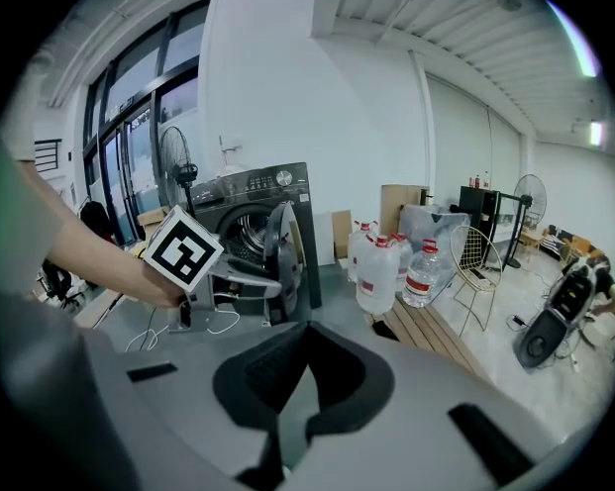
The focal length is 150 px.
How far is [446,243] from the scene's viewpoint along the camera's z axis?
3.365 ft

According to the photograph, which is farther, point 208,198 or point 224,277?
point 208,198

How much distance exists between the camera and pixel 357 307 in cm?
95.8

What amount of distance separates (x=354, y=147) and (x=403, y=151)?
1.845 ft

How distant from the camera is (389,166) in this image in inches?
52.21

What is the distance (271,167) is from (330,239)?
3.066ft

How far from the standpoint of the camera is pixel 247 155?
123.2 cm

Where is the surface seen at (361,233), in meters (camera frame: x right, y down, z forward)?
(0.446, -0.102, 1.184)

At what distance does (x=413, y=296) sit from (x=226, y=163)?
6.582 feet

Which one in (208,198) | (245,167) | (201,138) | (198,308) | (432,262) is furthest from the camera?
(201,138)

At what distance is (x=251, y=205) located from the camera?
2.166 feet

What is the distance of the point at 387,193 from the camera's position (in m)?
1.42

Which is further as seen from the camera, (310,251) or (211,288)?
(310,251)

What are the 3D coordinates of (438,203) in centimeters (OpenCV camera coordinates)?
(177.4, -58.0, 161.9)

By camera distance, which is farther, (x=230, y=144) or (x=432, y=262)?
(x=230, y=144)

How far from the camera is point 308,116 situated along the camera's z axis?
1.12m

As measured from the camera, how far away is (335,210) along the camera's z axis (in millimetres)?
1479

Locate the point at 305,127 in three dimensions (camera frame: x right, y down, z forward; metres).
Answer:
(-0.018, -1.082, 1.165)

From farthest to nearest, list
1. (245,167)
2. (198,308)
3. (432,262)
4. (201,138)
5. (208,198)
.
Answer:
(201,138) > (432,262) > (245,167) > (208,198) > (198,308)

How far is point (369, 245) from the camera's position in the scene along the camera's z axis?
2.972ft

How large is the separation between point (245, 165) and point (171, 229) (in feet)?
2.70

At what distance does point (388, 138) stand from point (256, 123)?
1281 millimetres

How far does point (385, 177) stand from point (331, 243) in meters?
0.89
